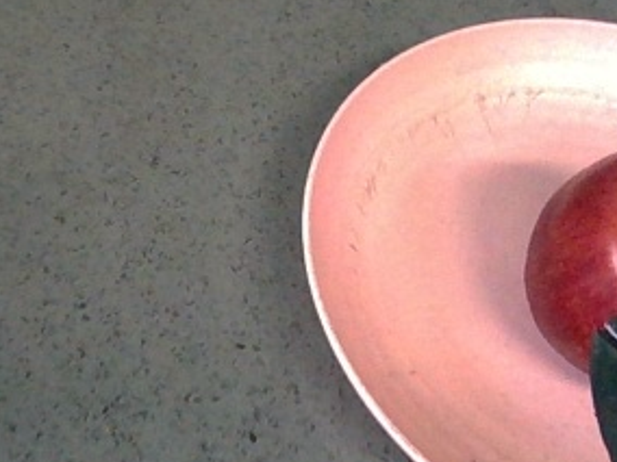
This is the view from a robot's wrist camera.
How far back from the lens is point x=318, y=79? 39.5 cm
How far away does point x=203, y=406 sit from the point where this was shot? 30.2 cm
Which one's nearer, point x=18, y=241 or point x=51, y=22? Point x=18, y=241
